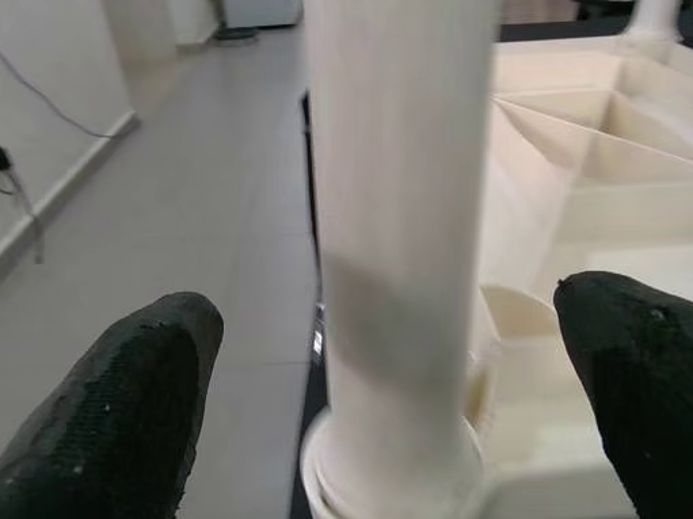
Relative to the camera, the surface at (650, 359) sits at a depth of 7.2 cm.
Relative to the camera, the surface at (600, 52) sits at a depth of 46.4 cm.
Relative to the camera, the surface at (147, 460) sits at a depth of 6.9 cm.
